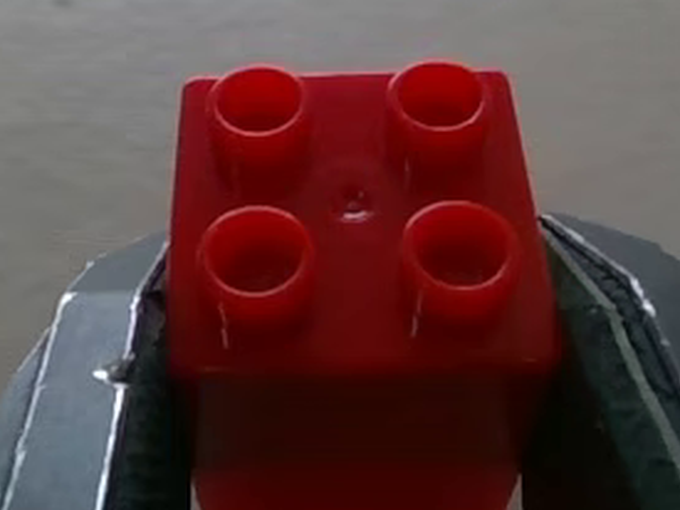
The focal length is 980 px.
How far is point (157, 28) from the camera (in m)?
0.156
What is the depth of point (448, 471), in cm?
8.5
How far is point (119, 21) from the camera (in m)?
0.158
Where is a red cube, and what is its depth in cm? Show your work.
Position in the image: (364, 325)
Opposite edges: (169, 303), (550, 292)
Apparent size = √((550 - 169)² + (303 - 292)²) = 381 px
Real size ≈ 2.9 cm
Distance from the camera = focal length × real size / apparent size = 980 × 2.9 / 381 = 7.5 cm
